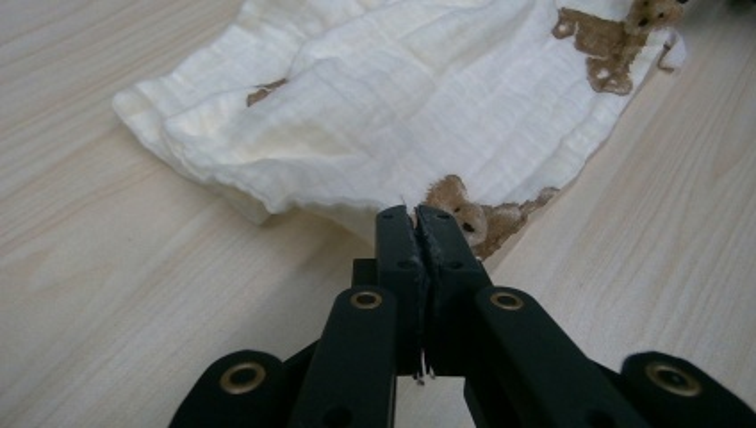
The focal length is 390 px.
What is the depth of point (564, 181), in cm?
17.8
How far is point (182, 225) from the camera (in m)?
0.152
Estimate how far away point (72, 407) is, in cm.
12.3
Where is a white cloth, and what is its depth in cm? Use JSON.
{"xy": [437, 90], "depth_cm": 19.5}
